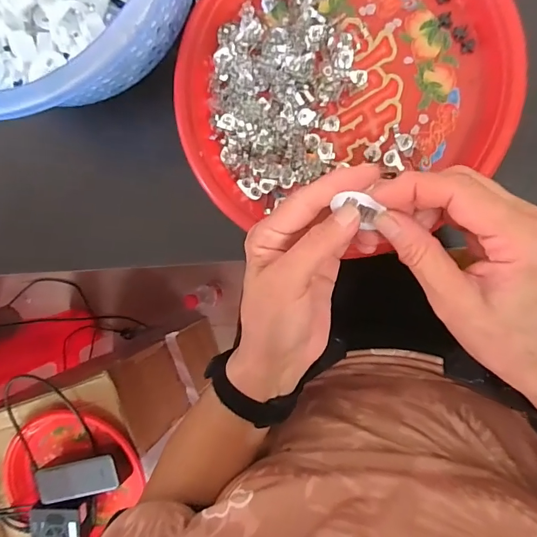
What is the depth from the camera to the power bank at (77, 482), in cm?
64.5
